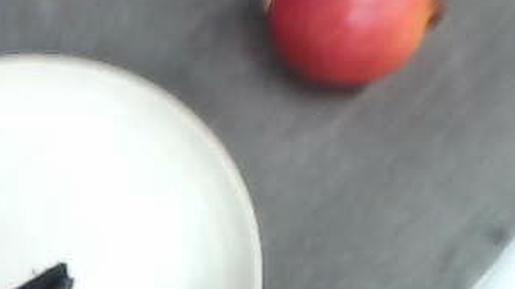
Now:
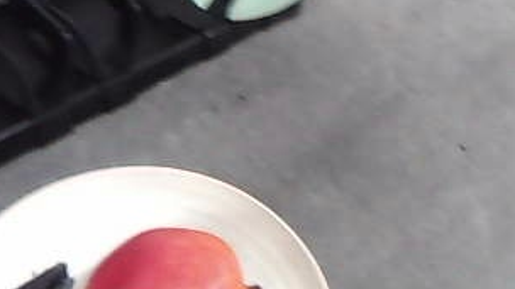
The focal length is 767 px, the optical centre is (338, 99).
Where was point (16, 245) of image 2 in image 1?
out of view
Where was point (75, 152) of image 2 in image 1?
out of view
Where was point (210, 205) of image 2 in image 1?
[93, 99]
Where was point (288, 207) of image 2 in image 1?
[205, 80]
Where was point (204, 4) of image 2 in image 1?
out of view
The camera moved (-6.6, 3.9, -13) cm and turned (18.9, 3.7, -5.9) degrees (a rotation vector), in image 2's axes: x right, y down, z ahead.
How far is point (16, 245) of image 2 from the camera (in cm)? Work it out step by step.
Same point in image 1: out of view, so can't triangulate
Estimated depth: about 42.2 cm
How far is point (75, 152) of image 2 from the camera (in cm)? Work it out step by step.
Same point in image 1: out of view, so can't triangulate
Estimated depth: about 49.3 cm
